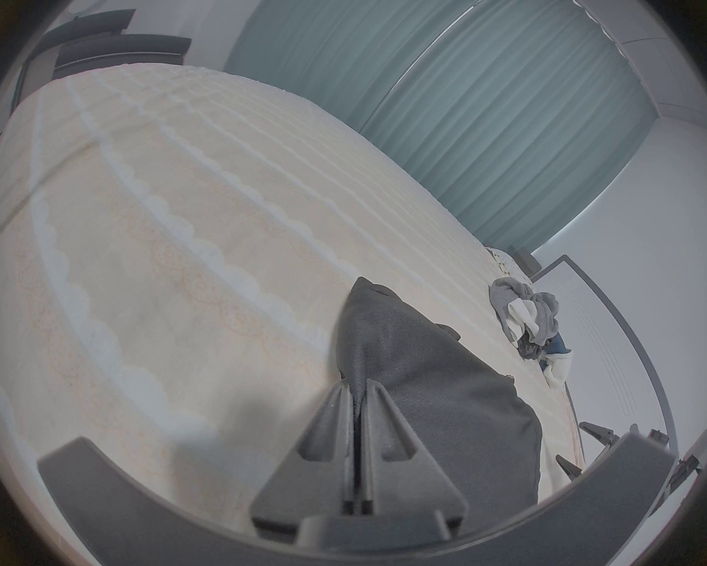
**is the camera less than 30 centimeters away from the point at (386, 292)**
Yes

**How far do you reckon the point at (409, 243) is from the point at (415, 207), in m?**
~0.279 meters

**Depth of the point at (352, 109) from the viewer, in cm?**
118.3 centimeters or so.

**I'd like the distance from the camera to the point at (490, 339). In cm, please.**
29.4 centimeters or so.

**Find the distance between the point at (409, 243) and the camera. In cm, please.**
Roughly 30.3 centimeters from the viewpoint.

